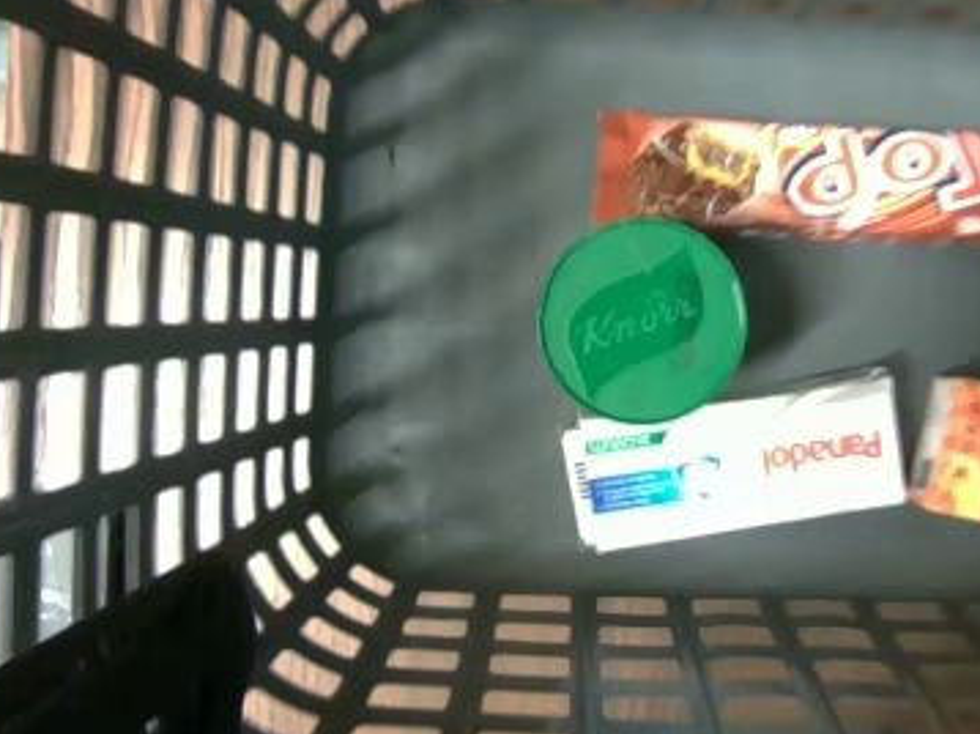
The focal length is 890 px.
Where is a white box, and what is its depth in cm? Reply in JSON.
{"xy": [787, 456], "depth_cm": 33.6}
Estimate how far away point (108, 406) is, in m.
0.213
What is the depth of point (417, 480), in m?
0.355
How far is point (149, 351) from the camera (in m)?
0.229
